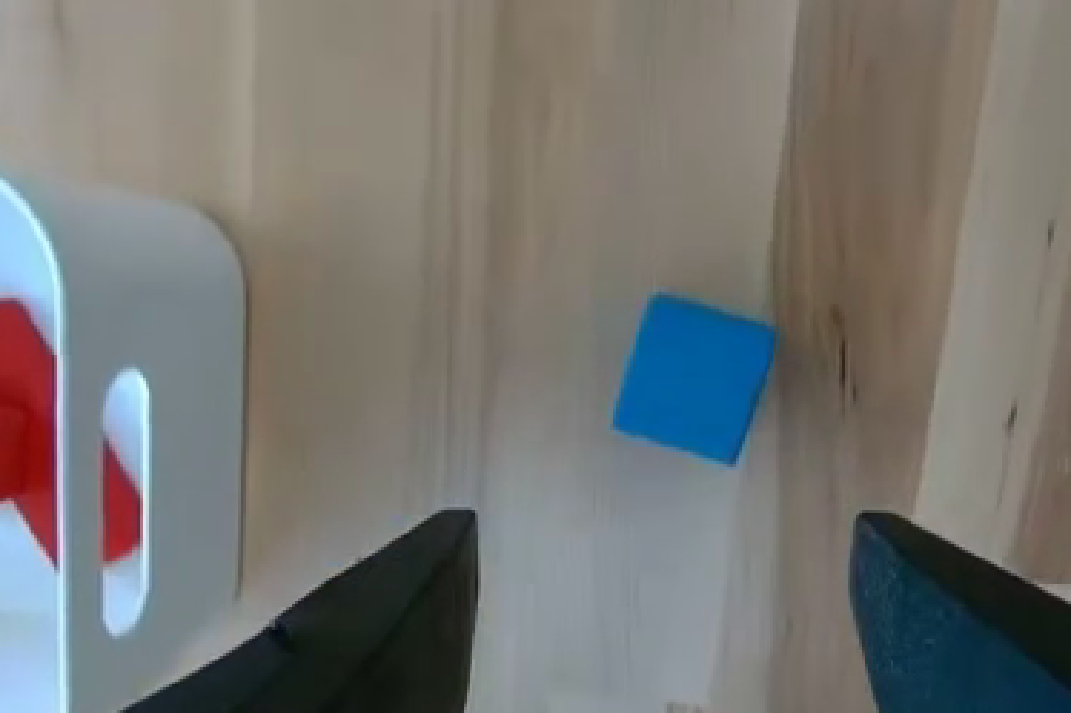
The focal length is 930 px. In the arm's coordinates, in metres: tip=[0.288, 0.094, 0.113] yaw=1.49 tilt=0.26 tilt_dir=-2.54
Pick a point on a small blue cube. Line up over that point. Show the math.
Small blue cube: pixel (700, 359)
Spot straight below the gripper: (717, 417)
Offset right in the picture ~ -0.004 m
Offset up in the picture ~ 0.014 m
Picture right, in the arm's axes = (cos(yaw), sin(yaw)) = (cos(1.49), sin(1.49)) = (0.081, 0.997)
Picture up, in the arm's axes = (-sin(yaw), cos(yaw)) = (-0.997, 0.081)
Move = offset right * picture right + offset up * picture up = -0.004 * (0.081, 0.997) + 0.014 * (-0.997, 0.081) = (-0.014, -0.003) m
Goal = tip + move = (0.288, 0.094) + (-0.014, -0.003) = (0.274, 0.091) m
Length of the move = sqrt((-0.014)**2 + (-0.003)**2) = 0.014 m
Lined up already (within 0.02 m)? 0.014 < 0.02, so yes
